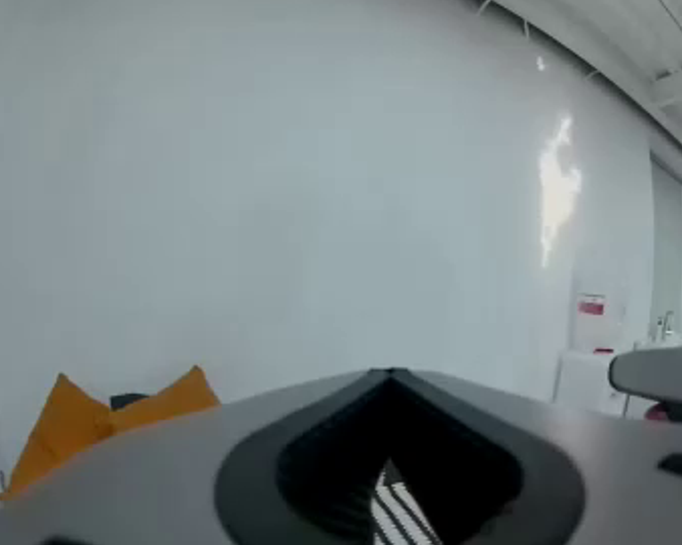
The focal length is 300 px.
Input: Give the depth of pixel (295,7) relative to the camera.
(1) 0.18 metres (2) 0.31 metres (3) 0.91 metres (4) 0.53 metres
Output: (3)
Input: How long would a straight line from pixel (295,7) to pixel (600,79) be?
(1) 3.55 metres (2) 1.99 metres
Output: (2)
Input: Can you estimate how far pixel (590,305) is from pixel (543,293)?
(1) 0.18 metres (2) 0.27 metres (3) 0.39 metres (4) 0.57 metres
Output: (2)
Input: Work out how far pixel (626,247) is from pixel (467,378).
(1) 0.82 metres (2) 1.43 metres
Output: (2)
Input: Find out if pixel (543,293) is farther than 0.8 metres from the camera
(1) No (2) Yes
Output: (2)
Input: what depth is pixel (598,67) at
(1) 8.54 metres (2) 4.44 metres (3) 1.20 metres (4) 2.31 metres
Output: (3)
Input: I want the one farther from the camera, pixel (467,378) or pixel (626,247).
(1) pixel (626,247) (2) pixel (467,378)
Output: (1)
